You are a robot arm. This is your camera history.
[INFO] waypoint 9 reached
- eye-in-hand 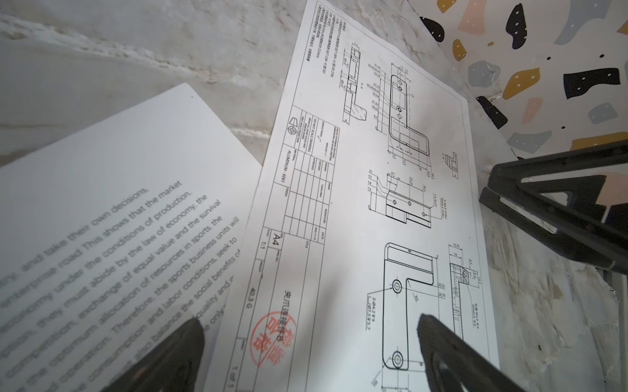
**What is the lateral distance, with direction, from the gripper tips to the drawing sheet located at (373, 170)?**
right 5 centimetres

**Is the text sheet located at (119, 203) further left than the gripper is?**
yes

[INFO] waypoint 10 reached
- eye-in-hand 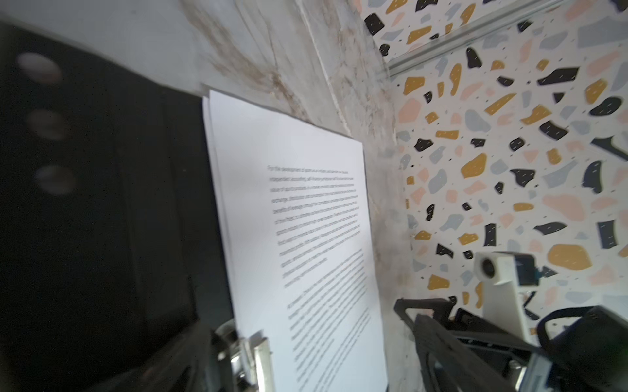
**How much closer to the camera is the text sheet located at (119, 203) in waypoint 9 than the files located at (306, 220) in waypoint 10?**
7 centimetres

